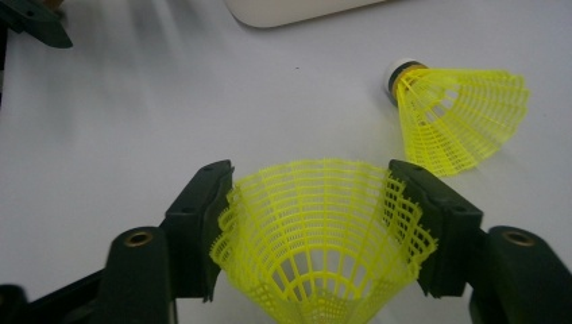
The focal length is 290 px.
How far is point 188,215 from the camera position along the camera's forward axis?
6.8 cm

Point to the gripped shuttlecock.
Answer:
(324, 236)

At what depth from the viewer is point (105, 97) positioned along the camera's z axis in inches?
8.17

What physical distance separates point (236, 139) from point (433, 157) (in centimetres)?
12.1

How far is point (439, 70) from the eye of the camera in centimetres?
16.2

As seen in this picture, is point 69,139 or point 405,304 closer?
point 405,304

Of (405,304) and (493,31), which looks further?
(493,31)

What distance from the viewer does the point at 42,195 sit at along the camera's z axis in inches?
6.51

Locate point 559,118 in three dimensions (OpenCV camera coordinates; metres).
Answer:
(0.185, -0.029, 0.197)

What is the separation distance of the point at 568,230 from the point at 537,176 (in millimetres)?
33

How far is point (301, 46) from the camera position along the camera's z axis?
23.9 cm

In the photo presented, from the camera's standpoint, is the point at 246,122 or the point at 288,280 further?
the point at 246,122

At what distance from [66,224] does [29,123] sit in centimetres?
8.9

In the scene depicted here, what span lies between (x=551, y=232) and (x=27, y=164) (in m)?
0.299

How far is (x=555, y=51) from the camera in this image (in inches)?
9.27

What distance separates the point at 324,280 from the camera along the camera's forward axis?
115mm

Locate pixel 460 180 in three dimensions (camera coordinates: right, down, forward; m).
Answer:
(0.103, 0.011, 0.171)

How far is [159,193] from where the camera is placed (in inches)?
6.53
